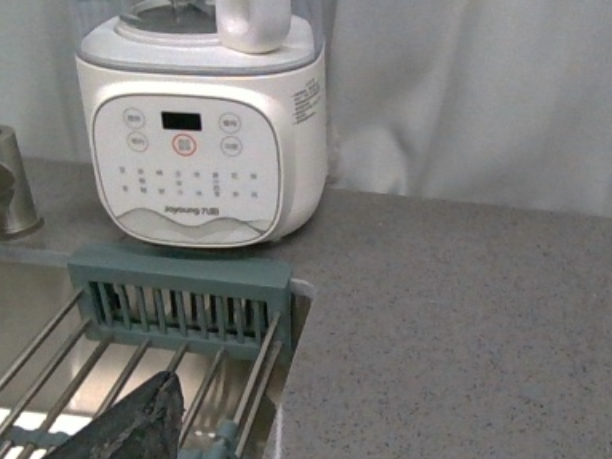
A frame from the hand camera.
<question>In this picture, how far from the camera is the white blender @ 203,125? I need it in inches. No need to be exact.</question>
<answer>20 in</answer>
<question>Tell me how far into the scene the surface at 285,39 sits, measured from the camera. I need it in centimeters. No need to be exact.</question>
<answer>52 cm</answer>
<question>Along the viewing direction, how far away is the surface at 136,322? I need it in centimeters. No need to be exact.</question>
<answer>60 cm</answer>
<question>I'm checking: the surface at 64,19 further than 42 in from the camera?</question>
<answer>nope</answer>
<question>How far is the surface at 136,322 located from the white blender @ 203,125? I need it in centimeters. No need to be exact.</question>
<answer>21 cm</answer>
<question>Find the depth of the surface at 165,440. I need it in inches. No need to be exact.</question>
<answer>4 in</answer>
